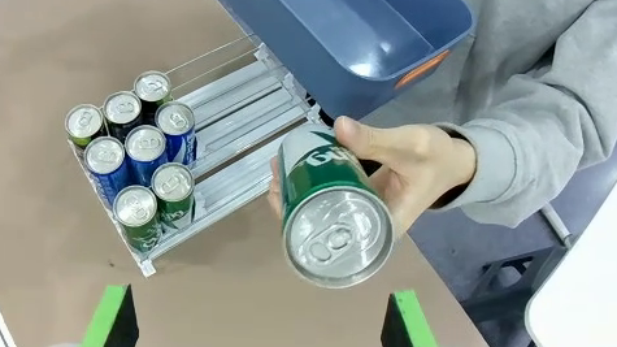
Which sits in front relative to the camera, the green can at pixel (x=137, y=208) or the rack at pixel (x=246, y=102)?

The green can.

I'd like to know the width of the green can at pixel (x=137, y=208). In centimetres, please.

4.7 centimetres.

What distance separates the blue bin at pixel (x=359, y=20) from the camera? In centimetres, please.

57.2 centimetres.

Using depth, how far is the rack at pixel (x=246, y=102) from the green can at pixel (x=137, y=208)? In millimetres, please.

315 millimetres.

